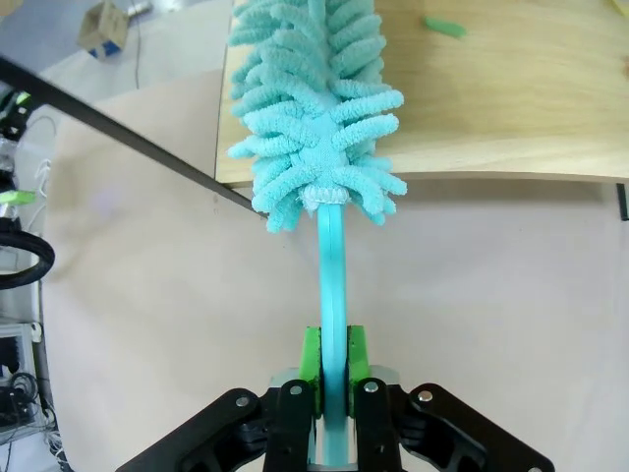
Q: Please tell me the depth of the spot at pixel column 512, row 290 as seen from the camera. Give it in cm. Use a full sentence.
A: The spot at pixel column 512, row 290 has a depth from the camera of 32.0 cm.
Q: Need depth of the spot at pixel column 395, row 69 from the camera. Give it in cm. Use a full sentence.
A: The camera is separated from the spot at pixel column 395, row 69 by 19.7 cm.
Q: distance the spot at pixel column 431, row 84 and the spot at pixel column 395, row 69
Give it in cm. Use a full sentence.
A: In the real scene, the spot at pixel column 431, row 84 and the spot at pixel column 395, row 69 are separated by 2.4 cm, point to point.
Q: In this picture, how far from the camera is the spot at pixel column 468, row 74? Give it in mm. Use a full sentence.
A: From where the picture was taken, the spot at pixel column 468, row 74 is about 188 mm away.
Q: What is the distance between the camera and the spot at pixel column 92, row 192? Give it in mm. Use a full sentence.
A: Along the camera's viewing axis, the spot at pixel column 92, row 192 is 426 mm out.
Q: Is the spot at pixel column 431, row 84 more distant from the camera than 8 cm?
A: Yes
